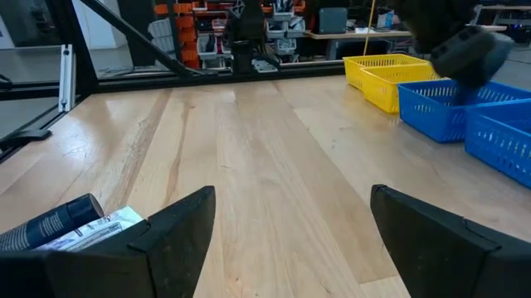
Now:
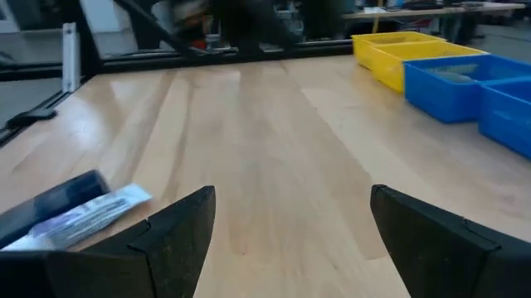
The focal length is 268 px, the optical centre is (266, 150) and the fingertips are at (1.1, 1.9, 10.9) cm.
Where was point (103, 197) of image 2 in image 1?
[97, 222]
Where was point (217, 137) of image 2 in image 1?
[211, 158]
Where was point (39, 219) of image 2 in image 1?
[31, 246]
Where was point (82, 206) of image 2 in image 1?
[76, 231]
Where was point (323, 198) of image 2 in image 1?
[316, 220]
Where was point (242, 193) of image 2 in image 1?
[236, 215]
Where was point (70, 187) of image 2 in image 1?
[64, 211]
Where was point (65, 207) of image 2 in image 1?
[59, 232]
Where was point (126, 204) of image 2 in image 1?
[120, 229]
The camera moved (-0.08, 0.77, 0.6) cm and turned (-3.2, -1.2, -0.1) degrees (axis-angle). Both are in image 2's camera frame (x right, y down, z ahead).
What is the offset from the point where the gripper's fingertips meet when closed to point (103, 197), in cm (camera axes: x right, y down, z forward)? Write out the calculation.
Match in image 1: (97, 222)
Lens distortion: small
Corrected for the turn = (97, 222) rotated by (3.2, 1.2, 0.1) degrees = (107, 205)
Disparity in y = 205 - 197 = 8 px, too small to triangulate
Estimated depth ≈ 22.5 cm
Right of the camera ≈ -13.9 cm
Down from the camera ≈ 4.0 cm
From the fingertips = (right, down, depth) - fingertips = (-13.9, 4.0, 22.5) - (1.1, 1.9, 10.9) = (-15.0, 2.1, 11.6) cm
Would the fingertips close on that exact spot? no
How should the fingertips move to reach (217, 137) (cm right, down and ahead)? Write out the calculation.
Match in image 1: (211, 158)
Lens distortion: small
Corrected for the turn = (211, 158) rotated by (3.2, 1.2, 0.1) degrees = (217, 143)
Disparity in y = 143 - 137 = 6 px, too small to triangulate
Estimated depth ≈ 34.5 cm
Right of the camera = (x - centre x) × depth / focal length = (217 - 266) × 34.5 / 268 = -6.3 cm
Down from the camera = (y - centre y) × depth / focal length = (137 - 150) × 34.5 / 268 = -1.7 cm
From the fingertips = (right, down, depth) - fingertips = (-6.3, -1.7, 34.5) - (1.1, 1.9, 10.9) = (-7.4, -3.6, 23.6) cm
Would the fingertips close on that exact spot? no
